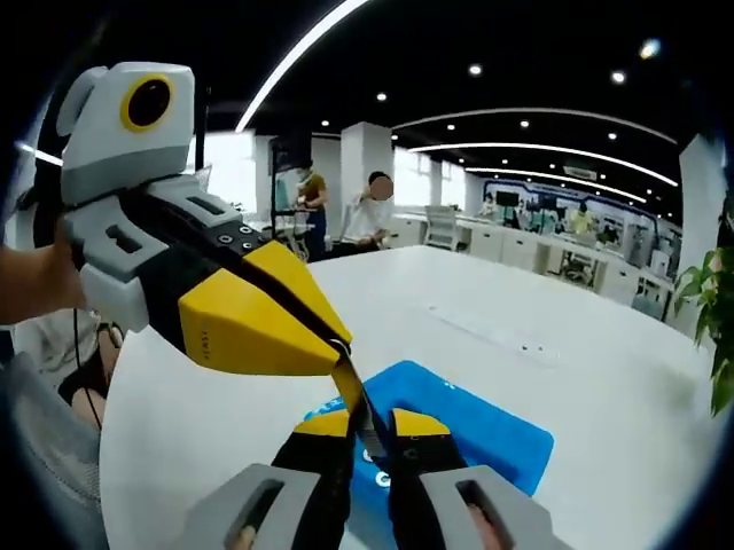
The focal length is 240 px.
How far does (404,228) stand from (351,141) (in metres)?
1.791

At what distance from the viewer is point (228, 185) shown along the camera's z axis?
123.99 inches

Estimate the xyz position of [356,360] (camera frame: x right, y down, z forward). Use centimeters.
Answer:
(-2.0, 9.7, 32.4)

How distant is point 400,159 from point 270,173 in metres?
3.683

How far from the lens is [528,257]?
2070 millimetres

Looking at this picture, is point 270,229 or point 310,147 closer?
point 310,147

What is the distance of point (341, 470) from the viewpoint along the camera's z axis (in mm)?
57

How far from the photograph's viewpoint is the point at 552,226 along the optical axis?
3721 mm

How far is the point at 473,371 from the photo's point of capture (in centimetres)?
29.4

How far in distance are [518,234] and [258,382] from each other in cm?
256.5

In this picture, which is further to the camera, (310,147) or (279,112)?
(279,112)

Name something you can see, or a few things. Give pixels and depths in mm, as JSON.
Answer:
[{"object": "container", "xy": [492, 430], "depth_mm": 166}, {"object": "thin metal tweezers", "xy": [354, 391], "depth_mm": 82}]

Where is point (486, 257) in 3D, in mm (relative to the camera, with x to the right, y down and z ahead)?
(1282, -362, 2435)

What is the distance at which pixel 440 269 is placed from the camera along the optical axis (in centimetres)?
74.6

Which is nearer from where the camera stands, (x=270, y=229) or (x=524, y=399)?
(x=524, y=399)

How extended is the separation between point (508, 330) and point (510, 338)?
0.091 ft

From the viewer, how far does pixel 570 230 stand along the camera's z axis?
330.4cm

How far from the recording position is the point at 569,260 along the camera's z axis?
10.893 feet
